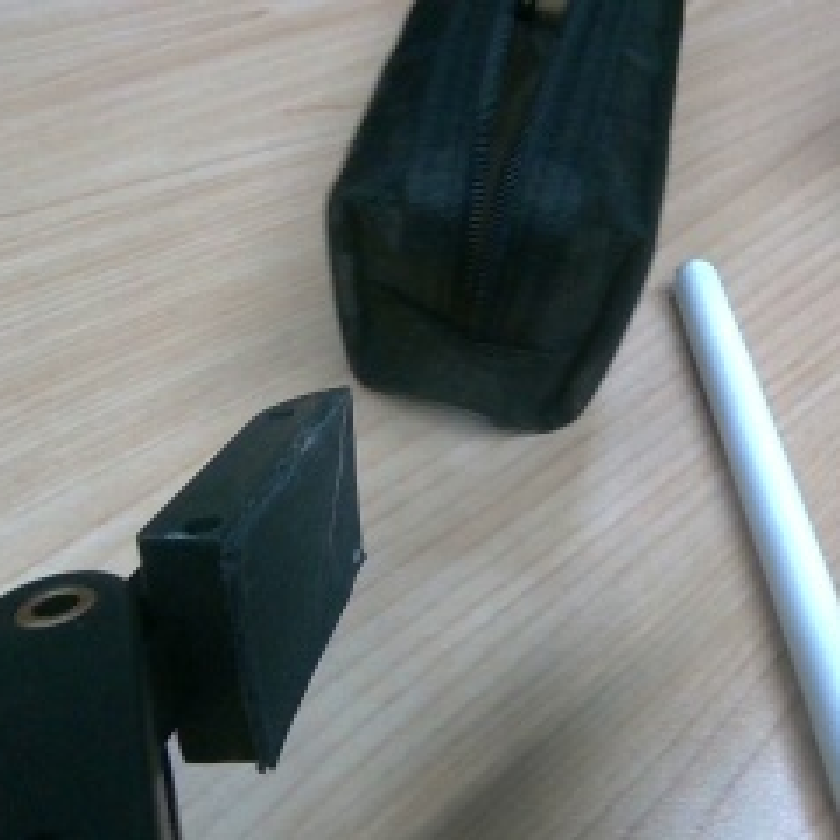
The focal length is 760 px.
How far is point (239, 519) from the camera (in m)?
0.068
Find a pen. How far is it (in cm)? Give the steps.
Location: (785, 526)
Endpoints: (762, 566), (818, 545)
Apparent size = √((818 − 762)² + (566 − 545)²) = 60 px
Real size ≈ 1.2 cm
Distance from the camera = focal length × real size / apparent size = 760 × 1.2 / 60 = 15.2 cm
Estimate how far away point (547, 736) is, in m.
0.140
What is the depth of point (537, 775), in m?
0.136
